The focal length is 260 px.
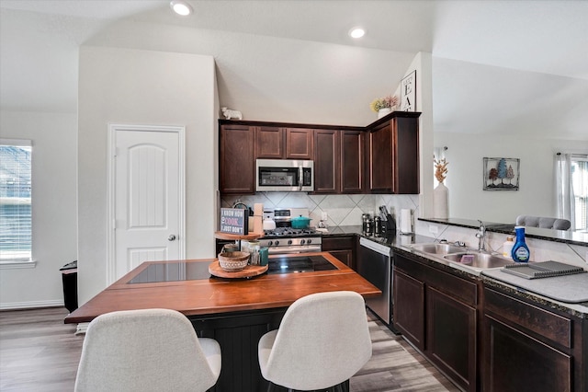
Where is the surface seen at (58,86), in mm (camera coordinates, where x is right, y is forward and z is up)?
(-2661, 2912, 1240)

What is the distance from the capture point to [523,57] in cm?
301

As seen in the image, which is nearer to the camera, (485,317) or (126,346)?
(126,346)

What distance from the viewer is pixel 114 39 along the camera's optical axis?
2.60 m

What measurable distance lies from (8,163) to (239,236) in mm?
3725

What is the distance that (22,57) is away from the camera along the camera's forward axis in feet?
8.45

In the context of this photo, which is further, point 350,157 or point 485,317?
point 350,157

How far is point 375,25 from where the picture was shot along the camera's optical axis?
2.57 metres

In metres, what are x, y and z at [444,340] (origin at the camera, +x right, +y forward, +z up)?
(1.11, 1.91, -1.06)

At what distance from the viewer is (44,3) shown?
2.20 metres

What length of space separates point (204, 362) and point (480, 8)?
3369 mm

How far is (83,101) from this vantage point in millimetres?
2623

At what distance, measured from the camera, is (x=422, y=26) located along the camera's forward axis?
2.59m

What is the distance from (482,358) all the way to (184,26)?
3622 millimetres

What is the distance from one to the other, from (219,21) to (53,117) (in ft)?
8.35

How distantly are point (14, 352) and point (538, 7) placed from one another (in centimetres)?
564

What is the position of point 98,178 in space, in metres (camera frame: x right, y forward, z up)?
(-2.00, 2.64, 0.17)

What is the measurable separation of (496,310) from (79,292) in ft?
11.6

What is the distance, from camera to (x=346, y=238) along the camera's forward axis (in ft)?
10.9

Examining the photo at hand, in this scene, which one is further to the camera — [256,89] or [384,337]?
[256,89]

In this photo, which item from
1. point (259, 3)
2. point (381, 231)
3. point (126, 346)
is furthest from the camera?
point (381, 231)

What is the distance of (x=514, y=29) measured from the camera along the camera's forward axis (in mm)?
2561

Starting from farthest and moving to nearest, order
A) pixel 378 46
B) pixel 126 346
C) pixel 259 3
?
pixel 378 46
pixel 259 3
pixel 126 346
